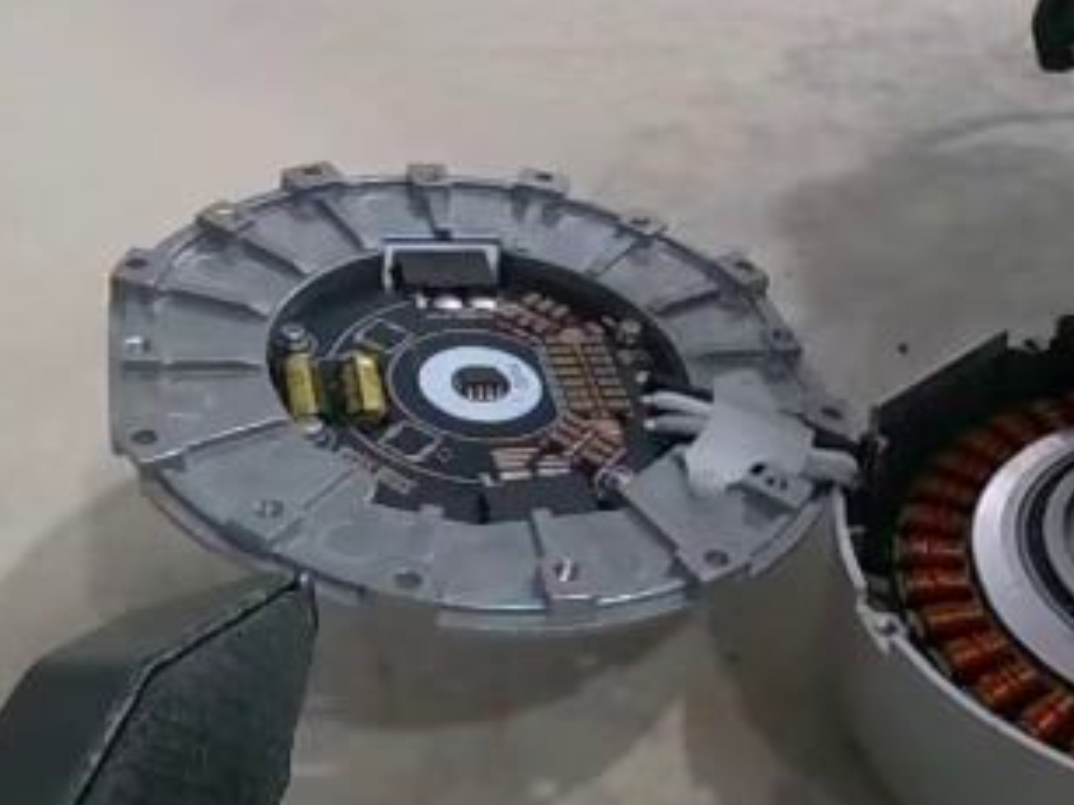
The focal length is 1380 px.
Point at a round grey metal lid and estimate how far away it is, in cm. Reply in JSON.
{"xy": [474, 400], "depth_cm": 16.9}
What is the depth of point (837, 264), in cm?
26.4
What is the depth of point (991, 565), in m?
0.164
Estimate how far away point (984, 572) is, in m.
0.163
